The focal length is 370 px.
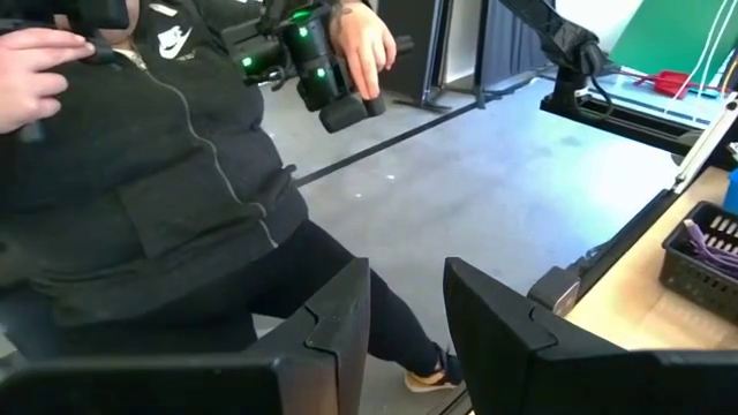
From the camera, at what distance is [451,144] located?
2298 mm

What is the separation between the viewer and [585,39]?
63.2 centimetres

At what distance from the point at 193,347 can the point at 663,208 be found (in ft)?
2.221

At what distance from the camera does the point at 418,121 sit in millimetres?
2566

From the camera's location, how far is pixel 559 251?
1.574m

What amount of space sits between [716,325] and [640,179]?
6.339 ft

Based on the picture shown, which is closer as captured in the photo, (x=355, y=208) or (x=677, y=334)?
(x=677, y=334)

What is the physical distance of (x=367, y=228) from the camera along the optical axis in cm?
173.5

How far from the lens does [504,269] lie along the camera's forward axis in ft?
4.960

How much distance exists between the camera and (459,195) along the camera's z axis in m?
1.901

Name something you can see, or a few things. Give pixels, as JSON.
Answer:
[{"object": "seated person", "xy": [151, 161]}]

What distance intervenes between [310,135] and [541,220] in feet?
4.938

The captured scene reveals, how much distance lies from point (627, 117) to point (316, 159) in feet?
5.810

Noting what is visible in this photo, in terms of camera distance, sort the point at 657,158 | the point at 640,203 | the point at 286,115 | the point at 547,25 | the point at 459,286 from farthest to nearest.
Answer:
the point at 286,115 > the point at 657,158 > the point at 640,203 > the point at 547,25 > the point at 459,286

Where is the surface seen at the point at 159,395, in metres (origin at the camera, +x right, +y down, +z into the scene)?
(-0.021, 0.018, 0.036)

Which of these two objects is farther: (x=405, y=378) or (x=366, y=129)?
(x=366, y=129)

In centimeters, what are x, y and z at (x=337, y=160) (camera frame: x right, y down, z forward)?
(-22.4, -28.8, 220.9)

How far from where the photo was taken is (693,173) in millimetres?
506
